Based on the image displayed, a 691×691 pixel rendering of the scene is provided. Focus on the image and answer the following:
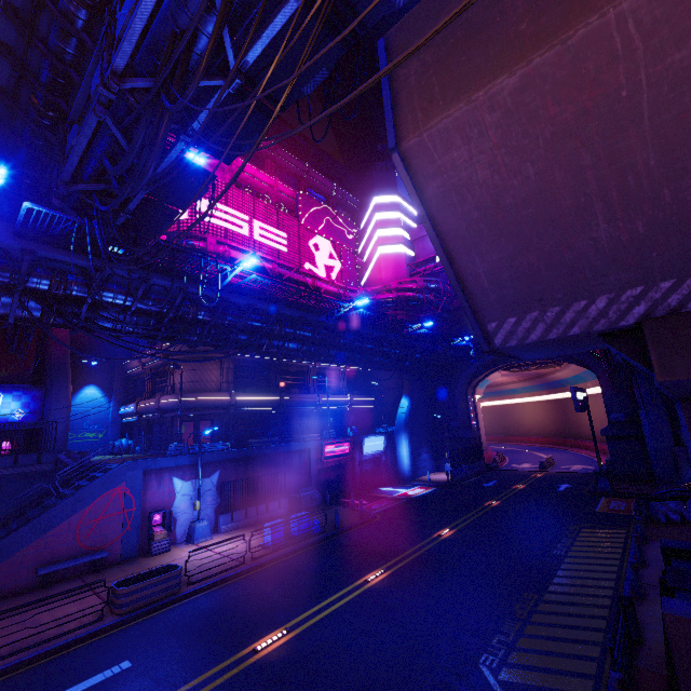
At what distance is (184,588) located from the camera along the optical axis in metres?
13.5

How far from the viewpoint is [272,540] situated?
56.9 feet

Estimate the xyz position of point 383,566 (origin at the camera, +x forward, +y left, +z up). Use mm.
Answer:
(14836, -1646, -9481)

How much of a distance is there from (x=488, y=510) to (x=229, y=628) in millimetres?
17363

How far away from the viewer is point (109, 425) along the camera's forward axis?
33.7 metres

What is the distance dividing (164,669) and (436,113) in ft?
47.7

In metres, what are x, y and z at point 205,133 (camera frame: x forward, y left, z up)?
(15.63, 6.33, 9.60)

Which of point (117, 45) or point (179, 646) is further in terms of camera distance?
point (179, 646)

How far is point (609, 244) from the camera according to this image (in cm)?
595

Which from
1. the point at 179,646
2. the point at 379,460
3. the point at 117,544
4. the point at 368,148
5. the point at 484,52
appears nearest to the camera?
the point at 484,52

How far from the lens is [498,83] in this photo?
5305mm

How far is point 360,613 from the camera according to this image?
1129 centimetres

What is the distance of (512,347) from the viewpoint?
816 centimetres

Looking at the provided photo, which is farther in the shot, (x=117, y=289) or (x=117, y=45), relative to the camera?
(x=117, y=289)

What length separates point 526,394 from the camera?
64625 mm

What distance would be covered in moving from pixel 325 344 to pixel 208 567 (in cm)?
1395

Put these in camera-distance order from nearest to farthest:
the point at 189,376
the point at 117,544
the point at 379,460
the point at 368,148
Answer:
the point at 117,544
the point at 189,376
the point at 379,460
the point at 368,148

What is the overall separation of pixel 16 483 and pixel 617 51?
1132 inches

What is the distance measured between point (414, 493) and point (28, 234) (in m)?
28.4

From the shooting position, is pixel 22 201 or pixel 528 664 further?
pixel 22 201

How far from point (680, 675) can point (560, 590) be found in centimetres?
792

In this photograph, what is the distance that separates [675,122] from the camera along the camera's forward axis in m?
4.76

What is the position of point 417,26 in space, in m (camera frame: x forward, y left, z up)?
(6.49, -1.35, 6.00)
